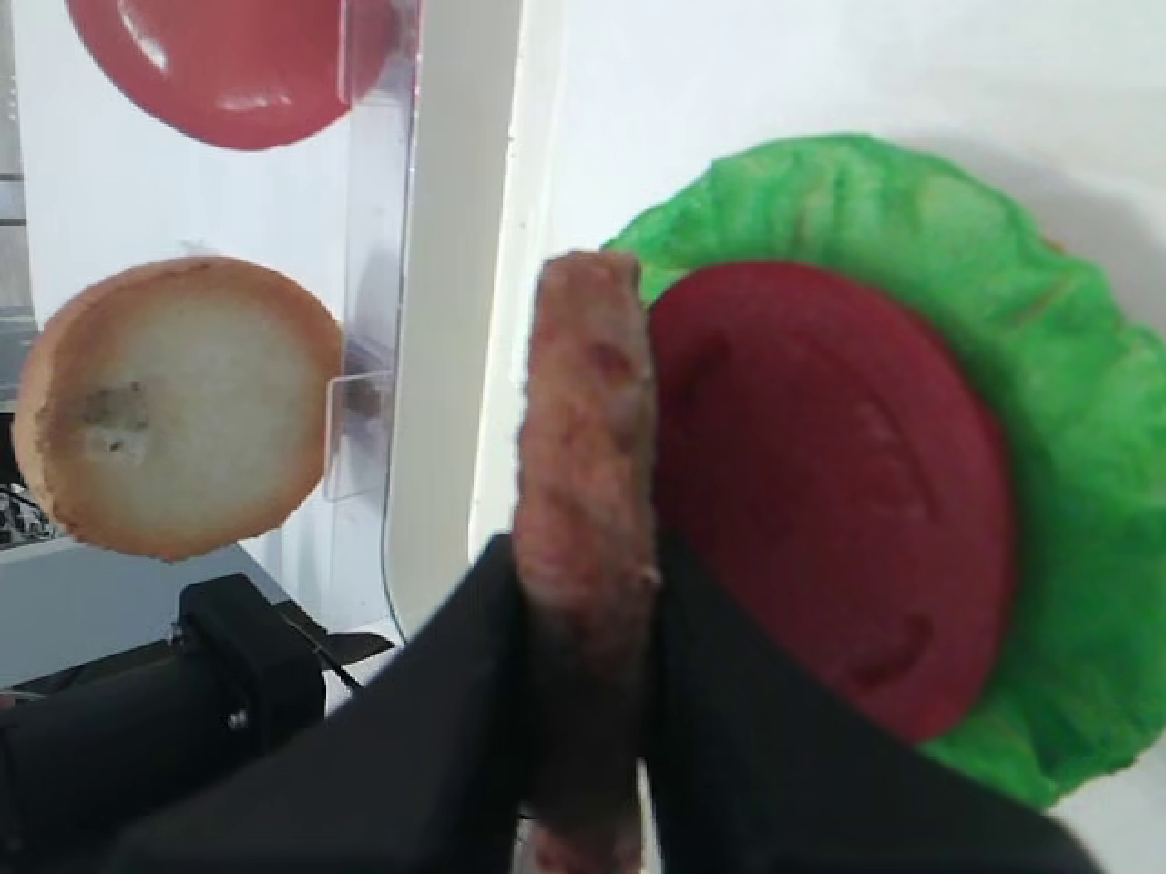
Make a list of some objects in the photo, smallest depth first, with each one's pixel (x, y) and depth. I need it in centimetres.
1. green lettuce leaf: [1075, 691], 12.7 cm
2. red tomato slice: [824, 452], 14.2 cm
3. red tomato slice: [228, 73], 22.6 cm
4. bread bun: [172, 410], 25.9 cm

